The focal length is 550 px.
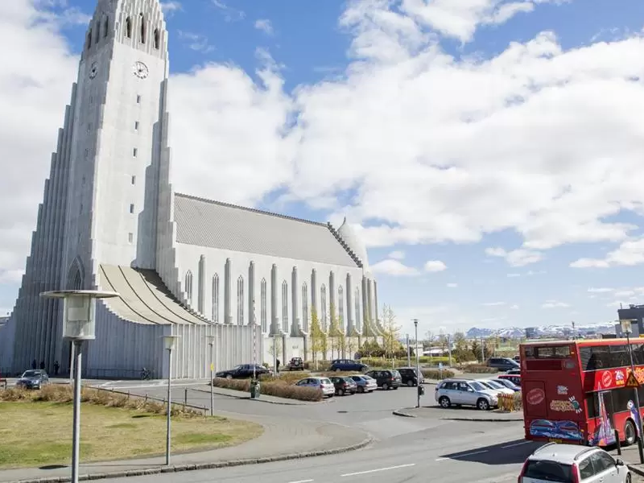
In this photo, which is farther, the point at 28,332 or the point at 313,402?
the point at 28,332

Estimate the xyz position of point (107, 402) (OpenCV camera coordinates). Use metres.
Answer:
(-12.39, 9.28, 31.92)

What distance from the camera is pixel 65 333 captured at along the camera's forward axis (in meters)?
9.95

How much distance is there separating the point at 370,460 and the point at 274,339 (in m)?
56.3

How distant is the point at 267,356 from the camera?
240 feet

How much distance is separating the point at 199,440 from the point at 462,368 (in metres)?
47.0

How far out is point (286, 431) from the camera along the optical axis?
23934mm

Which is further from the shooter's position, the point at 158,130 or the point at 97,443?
the point at 158,130

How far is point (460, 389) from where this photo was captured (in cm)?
3237

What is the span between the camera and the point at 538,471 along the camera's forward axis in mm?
11911

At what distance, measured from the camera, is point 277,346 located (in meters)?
73.3

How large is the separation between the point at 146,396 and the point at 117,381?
69.6 feet

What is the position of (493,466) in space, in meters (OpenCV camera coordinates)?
(5.25, 6.91, 16.86)

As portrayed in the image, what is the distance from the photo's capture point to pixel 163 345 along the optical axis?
52286mm

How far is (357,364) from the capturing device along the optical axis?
5581 cm

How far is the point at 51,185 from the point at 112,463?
66426 millimetres

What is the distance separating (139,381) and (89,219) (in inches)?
942

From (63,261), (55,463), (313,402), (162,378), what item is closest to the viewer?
(55,463)

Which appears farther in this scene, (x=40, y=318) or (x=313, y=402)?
(x=40, y=318)

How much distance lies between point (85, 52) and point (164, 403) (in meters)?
61.9

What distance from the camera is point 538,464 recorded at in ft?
39.4

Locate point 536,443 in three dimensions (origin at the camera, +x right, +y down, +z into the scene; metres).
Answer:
(8.32, 7.83, 21.30)

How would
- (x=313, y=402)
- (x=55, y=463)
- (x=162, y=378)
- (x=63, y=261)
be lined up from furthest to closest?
1. (x=63, y=261)
2. (x=162, y=378)
3. (x=313, y=402)
4. (x=55, y=463)
